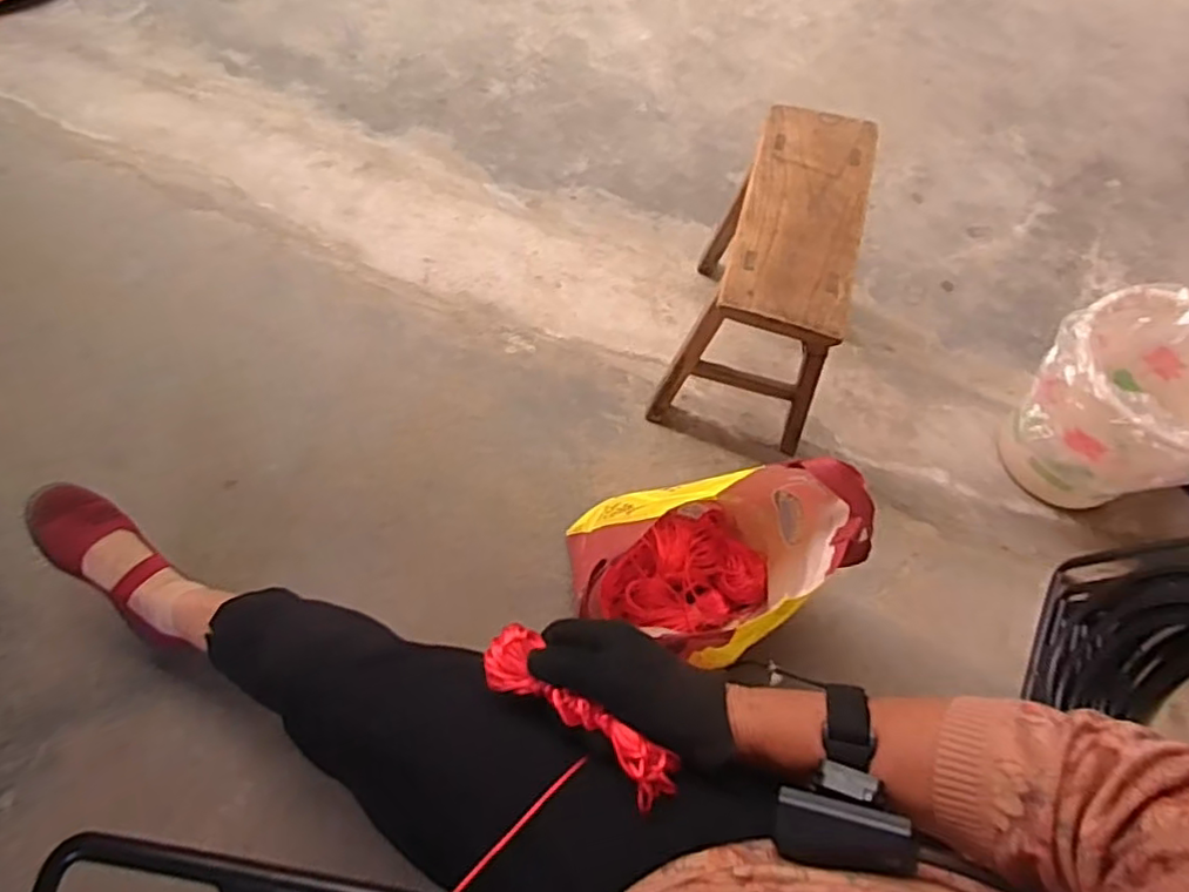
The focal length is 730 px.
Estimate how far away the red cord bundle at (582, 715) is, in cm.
46.5
